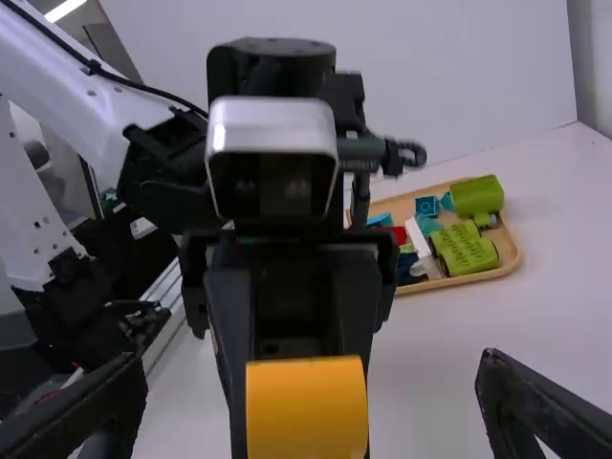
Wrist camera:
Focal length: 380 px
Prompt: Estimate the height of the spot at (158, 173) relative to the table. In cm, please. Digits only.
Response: 26.3

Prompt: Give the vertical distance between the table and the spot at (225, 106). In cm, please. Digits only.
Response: 28.7

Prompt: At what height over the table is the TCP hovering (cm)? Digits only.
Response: 22.4

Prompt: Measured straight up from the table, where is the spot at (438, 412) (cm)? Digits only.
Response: 0.0

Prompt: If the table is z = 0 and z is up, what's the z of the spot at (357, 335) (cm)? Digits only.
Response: 19.7

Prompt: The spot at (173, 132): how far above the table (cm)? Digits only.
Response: 28.1

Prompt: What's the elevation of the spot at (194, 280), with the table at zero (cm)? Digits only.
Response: 22.3

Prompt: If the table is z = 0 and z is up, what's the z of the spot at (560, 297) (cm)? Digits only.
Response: 0.0

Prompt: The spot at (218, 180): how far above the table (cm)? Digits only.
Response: 26.6

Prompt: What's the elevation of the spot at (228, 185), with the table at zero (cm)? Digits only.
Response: 26.3

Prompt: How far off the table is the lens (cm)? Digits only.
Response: 29.2

